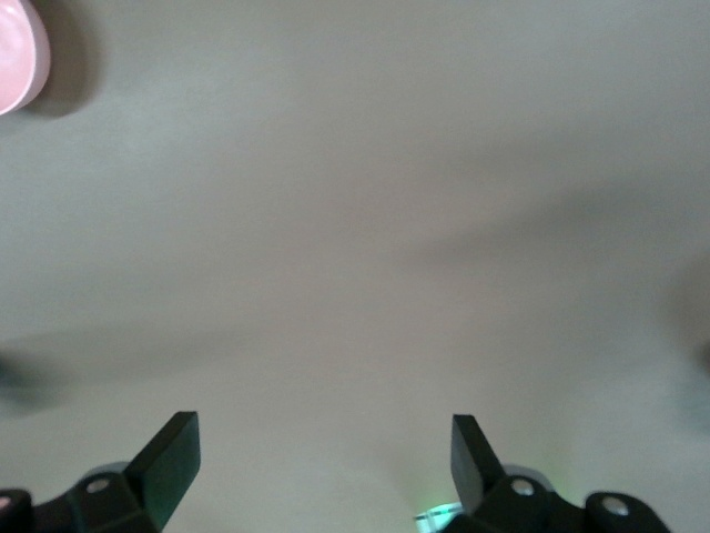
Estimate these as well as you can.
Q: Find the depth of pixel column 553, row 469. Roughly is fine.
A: Approximately 0.61 meters
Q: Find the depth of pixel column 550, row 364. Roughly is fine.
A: Approximately 0.54 meters
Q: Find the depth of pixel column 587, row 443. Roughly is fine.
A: Approximately 0.59 meters
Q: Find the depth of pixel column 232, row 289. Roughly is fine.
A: Approximately 0.50 meters
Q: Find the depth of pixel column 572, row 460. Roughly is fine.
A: Approximately 0.60 meters
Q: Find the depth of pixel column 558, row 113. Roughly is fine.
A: Approximately 0.44 meters
